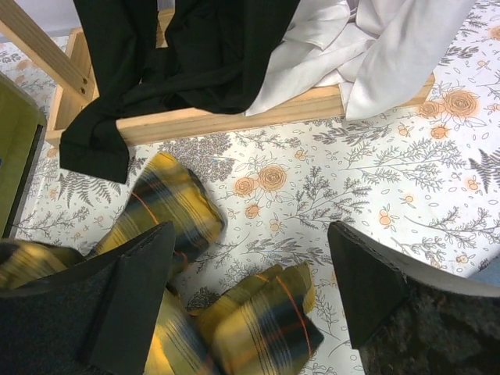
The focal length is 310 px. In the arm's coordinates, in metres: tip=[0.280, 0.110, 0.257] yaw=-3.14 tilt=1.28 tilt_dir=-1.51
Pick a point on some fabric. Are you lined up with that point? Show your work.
Fabric: pixel (212, 64)
Going straight down, the gripper lands at: (293, 283)
Gap right in the image ≈ -0.106 m
Gap up in the image ≈ 0.333 m
Image right, in the arm's axes = (cos(yaw), sin(yaw)) = (cos(-3.14), sin(-3.14)) = (-1.000, -0.002)
Image up, in the arm's axes = (-sin(yaw), cos(yaw)) = (0.002, -1.000)
Move = gap right × image right + gap up × image up = -0.106 × (-1.000, -0.002) + 0.333 × (0.002, -1.000) = (0.107, -0.333) m
New position = tip + move = (0.280, 0.110) + (0.107, -0.333) = (0.387, -0.223) m
Distance to move = √(0.107² + (-0.333)²) = 0.350 m
Lined up (within 0.02 m)? 0.350 ≥ 0.02, so no
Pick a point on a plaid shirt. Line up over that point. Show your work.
Plaid shirt: pixel (255, 331)
Going straight down, the gripper lands at: (293, 283)
Gap right in the image ≈ -0.030 m
Gap up in the image ≈ -0.051 m
Image right, in the arm's axes = (cos(yaw), sin(yaw)) = (cos(-3.14), sin(-3.14)) = (-1.000, -0.002)
Image up, in the arm's axes = (-sin(yaw), cos(yaw)) = (0.002, -1.000)
Move = gap right × image right + gap up × image up = -0.030 × (-1.000, -0.002) + (-0.051) × (0.002, -1.000) = (0.030, 0.051) m
New position = tip + move = (0.280, 0.110) + (0.030, 0.051) = (0.310, 0.161) m
Distance to move = √(0.030² + 0.051²) = 0.059 m
Lined up before moving (within 0.02 m)? 0.059 ≥ 0.02, so no
